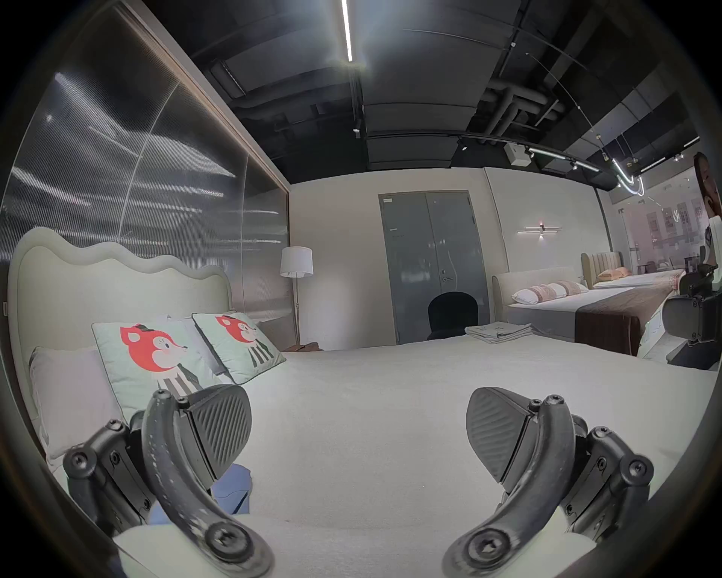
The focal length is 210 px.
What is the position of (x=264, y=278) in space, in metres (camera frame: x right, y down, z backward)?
(-1.062, -0.108, -2.198)

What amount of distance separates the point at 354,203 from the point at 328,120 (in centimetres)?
154.6

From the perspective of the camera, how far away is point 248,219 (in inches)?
76.57

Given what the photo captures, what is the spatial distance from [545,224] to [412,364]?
12.582 ft

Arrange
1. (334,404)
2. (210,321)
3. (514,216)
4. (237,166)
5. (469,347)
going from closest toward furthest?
(334,404), (210,321), (469,347), (237,166), (514,216)

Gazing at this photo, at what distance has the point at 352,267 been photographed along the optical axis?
2.940 meters

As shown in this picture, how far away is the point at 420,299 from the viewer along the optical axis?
287.8 cm

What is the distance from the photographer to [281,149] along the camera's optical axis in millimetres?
3203

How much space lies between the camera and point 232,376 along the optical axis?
0.752 m

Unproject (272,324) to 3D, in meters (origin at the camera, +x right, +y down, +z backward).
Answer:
(-0.981, 0.399, -2.214)

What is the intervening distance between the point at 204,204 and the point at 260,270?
3.176 feet

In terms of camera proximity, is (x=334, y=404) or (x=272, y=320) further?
(x=272, y=320)

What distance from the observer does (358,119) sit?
1777 mm

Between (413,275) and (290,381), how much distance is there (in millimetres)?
2394

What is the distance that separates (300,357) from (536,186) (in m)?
4.562

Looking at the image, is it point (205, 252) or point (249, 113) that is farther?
point (249, 113)

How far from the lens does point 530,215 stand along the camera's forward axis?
2.788 meters

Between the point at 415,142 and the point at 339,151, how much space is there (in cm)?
134.6

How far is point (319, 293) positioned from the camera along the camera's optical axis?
294.1 cm

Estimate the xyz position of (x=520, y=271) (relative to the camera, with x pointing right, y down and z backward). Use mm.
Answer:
(2509, -273, -2773)

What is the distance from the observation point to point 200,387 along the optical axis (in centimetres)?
48.8

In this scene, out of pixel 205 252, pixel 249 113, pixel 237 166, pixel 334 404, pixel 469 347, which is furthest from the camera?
pixel 249 113

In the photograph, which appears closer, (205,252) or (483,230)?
(205,252)
